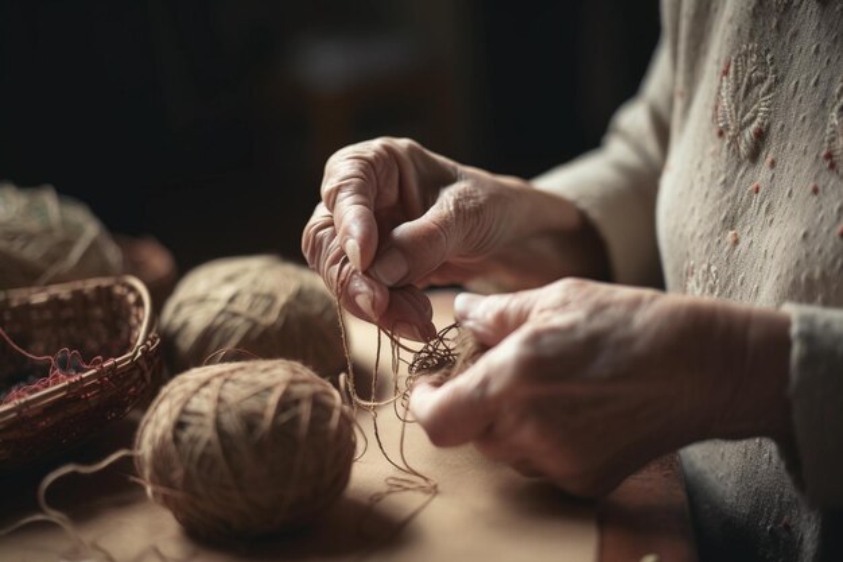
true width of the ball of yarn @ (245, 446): 10.5 cm
